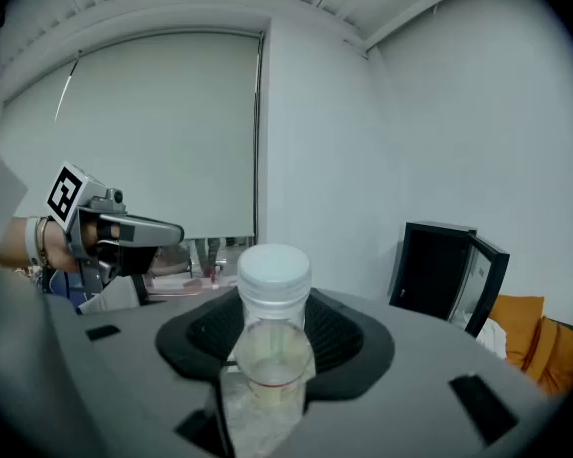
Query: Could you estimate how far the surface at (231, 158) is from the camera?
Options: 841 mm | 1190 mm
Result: 841 mm
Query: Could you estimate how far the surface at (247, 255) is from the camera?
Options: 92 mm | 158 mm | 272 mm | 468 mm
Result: 92 mm
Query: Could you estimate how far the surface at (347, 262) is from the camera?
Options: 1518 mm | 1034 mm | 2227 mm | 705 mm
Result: 1034 mm
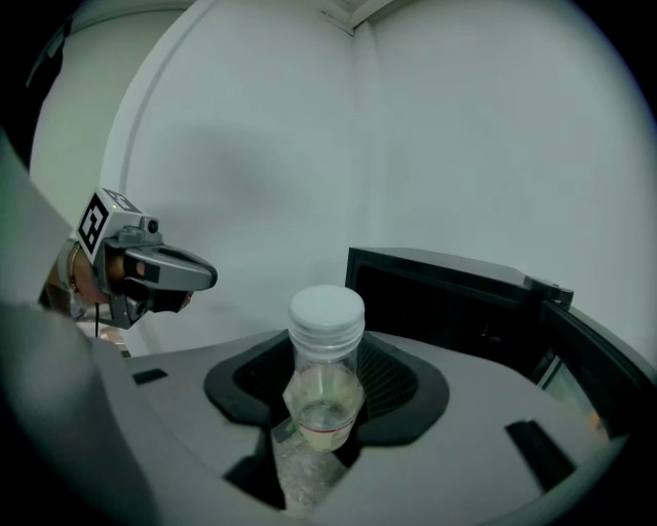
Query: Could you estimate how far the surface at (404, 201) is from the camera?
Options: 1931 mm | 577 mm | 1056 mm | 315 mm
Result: 577 mm
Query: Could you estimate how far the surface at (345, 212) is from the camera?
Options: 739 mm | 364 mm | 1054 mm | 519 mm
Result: 739 mm
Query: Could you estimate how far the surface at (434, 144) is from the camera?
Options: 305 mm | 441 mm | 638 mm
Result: 441 mm
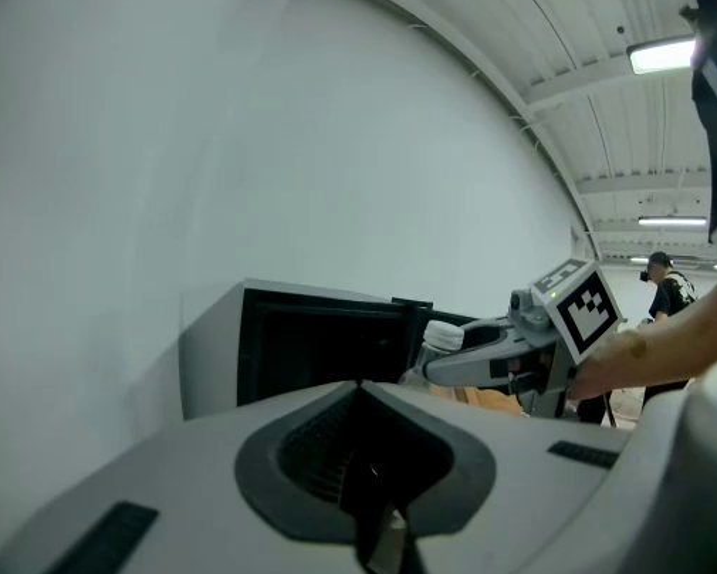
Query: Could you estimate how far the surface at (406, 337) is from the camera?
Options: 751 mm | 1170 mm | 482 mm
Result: 482 mm
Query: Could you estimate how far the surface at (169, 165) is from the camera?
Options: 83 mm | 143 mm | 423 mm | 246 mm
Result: 423 mm
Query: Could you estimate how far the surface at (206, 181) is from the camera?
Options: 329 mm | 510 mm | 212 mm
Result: 510 mm
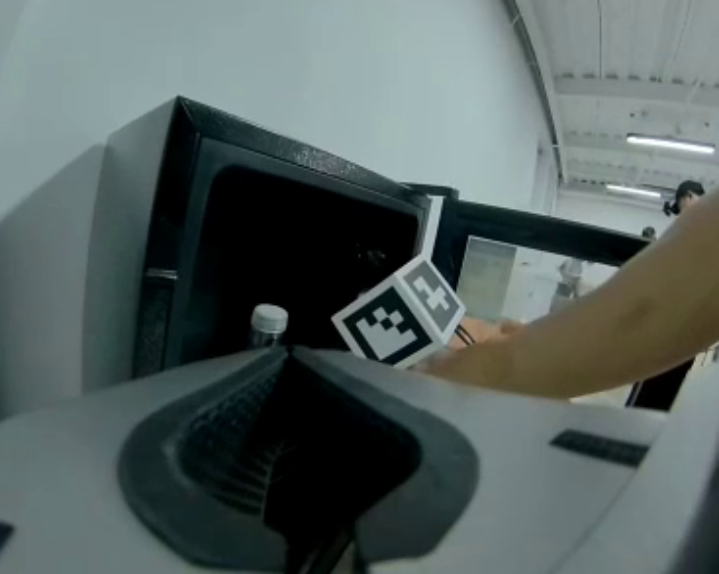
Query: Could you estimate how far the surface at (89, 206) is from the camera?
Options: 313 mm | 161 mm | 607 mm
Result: 313 mm
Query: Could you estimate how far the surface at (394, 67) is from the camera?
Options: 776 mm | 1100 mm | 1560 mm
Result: 776 mm
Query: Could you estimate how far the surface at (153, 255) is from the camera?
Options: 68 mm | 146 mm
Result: 146 mm
